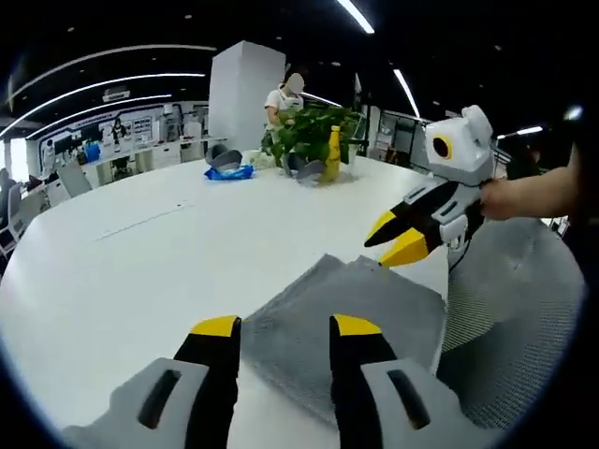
Can you estimate how far the white table @ (140,253) is from the grey towel @ (360,313)? No need to be exact. 14 inches.
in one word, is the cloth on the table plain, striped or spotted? plain
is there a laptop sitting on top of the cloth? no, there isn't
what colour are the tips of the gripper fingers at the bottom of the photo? yellow
